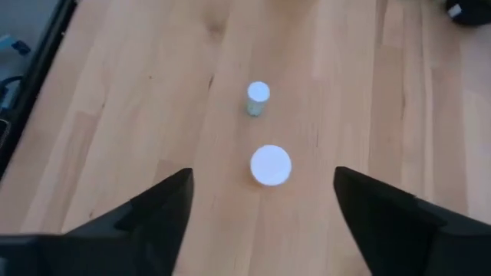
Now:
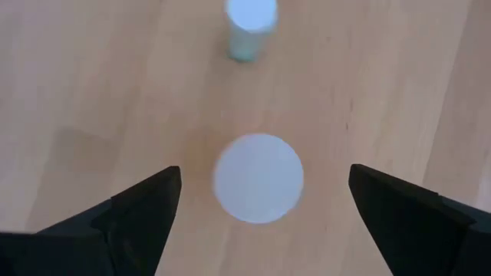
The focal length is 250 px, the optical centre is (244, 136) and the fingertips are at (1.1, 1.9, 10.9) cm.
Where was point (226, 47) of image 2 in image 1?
[246, 110]
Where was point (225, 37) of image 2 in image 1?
[243, 105]
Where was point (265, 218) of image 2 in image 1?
[275, 182]
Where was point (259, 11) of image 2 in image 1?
[262, 93]
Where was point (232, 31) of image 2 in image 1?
[249, 102]
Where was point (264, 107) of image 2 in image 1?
[269, 139]
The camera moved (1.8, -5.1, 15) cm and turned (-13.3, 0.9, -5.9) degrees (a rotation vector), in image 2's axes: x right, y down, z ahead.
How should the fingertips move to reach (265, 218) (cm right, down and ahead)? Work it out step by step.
Match in image 1: (275, 182)
Lens distortion: small
Corrected for the turn = (275, 182) rotated by (13.3, -0.9, 5.9) degrees = (269, 126)
Shift in y = 126 - 218 = -92 px
Pixels from centre = 126 - 136 = -10 px
Depth = (focal length · move down - pixels from centre · move ahead) / shift = (250 · (-5.1) - (-10) · 15) / (-92) = (-1275 - (-150)) / (-92) = -1125 / (-92) = 12.2 cm
Right of the camera = (x - centre x) · depth / focal length = (265 - 244) · 12.2 / 250 = 1.0 cm
Down from the camera = (y - centre y) · depth / focal length = (218 - 136) · 12.2 / 250 = 4.0 cm
From the fingertips = (right, down, depth) - fingertips = (1.0, 4.0, 12.2) - (1.1, 1.9, 10.9) = (-0.1, 2.1, 1.3) cm
Between the fingers? no
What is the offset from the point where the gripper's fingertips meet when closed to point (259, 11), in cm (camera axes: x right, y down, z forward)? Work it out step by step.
Match in image 1: (262, 93)
Lens distortion: small
Corrected for the turn = (262, 93) rotated by (13.3, -0.9, 5.9) degrees = (267, 32)
Shift in y = 32 - 11 = 21 px
Pixels from centre = 32 - 136 = -104 px
Depth = (focal length · move down - pixels from centre · move ahead) / shift = (250 · (-5.1) - (-104) · 15) / 21 = (-1275 - (-1560)) / 21 = 285 / 21 = 13.6 cm
Right of the camera = (x - centre x) · depth / focal length = (259 - 244) · 13.6 / 250 = 0.8 cm
Down from the camera = (y - centre y) · depth / focal length = (11 - 136) · 13.6 / 250 = -6.8 cm
From the fingertips = (right, down, depth) - fingertips = (0.8, -6.8, 13.6) - (1.1, 1.9, 10.9) = (-0.3, -8.7, 2.7) cm
Between the fingers? no
